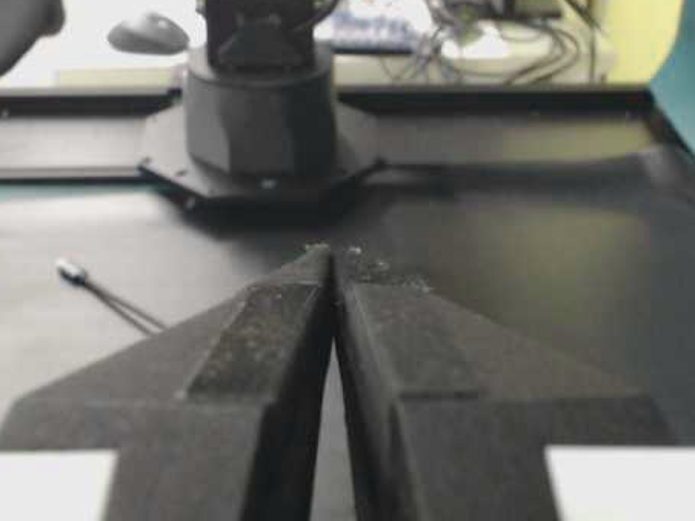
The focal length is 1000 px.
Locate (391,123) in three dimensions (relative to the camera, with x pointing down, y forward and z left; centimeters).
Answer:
(-9.9, 72.2, -3.2)

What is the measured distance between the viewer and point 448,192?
0.64m

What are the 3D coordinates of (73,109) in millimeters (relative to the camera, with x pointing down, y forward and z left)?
(-113, 741, 205)

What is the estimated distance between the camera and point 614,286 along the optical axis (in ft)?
1.84

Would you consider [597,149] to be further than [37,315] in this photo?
Yes

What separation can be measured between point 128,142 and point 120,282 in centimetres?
18.8

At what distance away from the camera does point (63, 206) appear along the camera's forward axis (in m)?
0.61

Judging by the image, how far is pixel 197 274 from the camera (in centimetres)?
55.1

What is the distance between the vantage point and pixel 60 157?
0.68 meters

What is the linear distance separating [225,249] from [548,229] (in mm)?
196

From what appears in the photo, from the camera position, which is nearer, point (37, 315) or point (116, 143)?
point (37, 315)

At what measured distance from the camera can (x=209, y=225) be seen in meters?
0.60

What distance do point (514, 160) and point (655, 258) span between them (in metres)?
0.13

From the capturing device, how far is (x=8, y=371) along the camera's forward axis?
475 mm

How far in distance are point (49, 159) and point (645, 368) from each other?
408mm

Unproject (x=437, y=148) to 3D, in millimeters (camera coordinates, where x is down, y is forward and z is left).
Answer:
(-78, 691, -62)

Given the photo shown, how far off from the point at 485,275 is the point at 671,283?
10.5cm

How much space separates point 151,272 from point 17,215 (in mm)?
105

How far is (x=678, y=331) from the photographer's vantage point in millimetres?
527

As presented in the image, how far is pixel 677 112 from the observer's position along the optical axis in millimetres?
707
